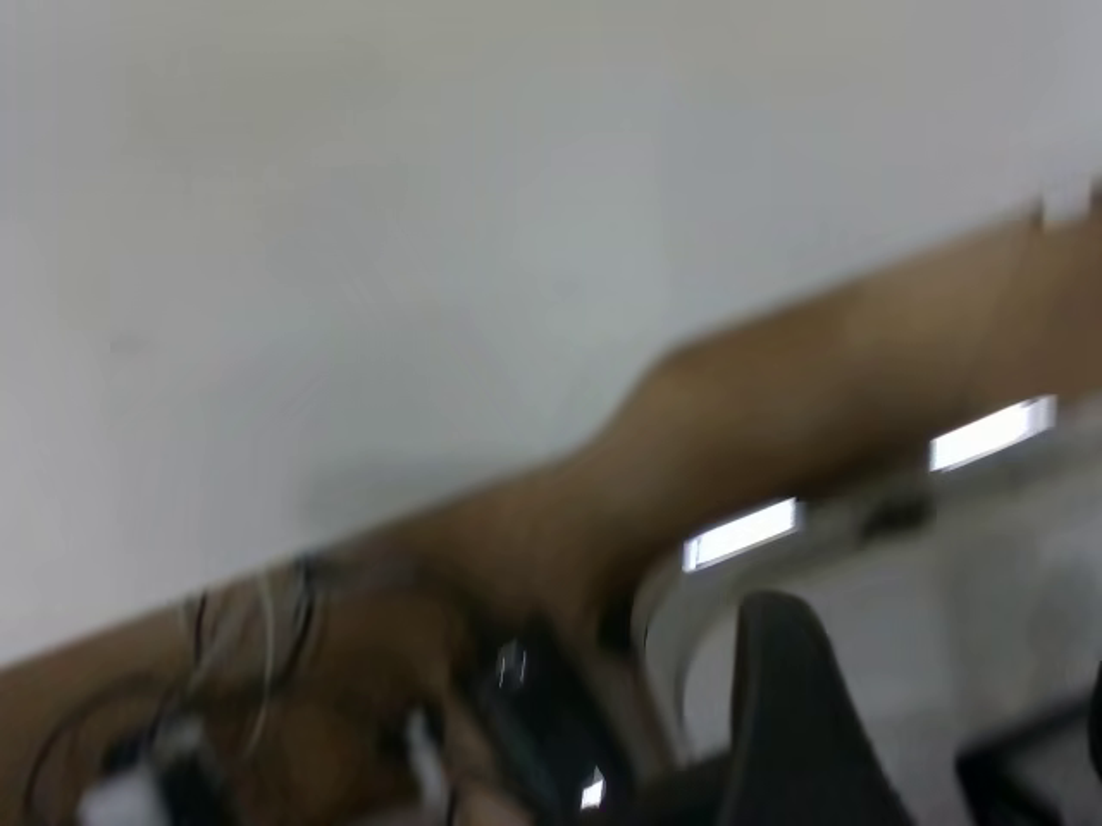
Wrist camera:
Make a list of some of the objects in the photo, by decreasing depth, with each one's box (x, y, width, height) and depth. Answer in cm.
white cable: [405, 709, 46, 110]; 44.4 cm
black cable: [310, 558, 203, 101]; 44.1 cm
black cable: [272, 561, 45, 129]; 43.8 cm
white cable: [243, 575, 33, 182]; 43.7 cm
black cable: [22, 675, 145, 151]; 43.6 cm

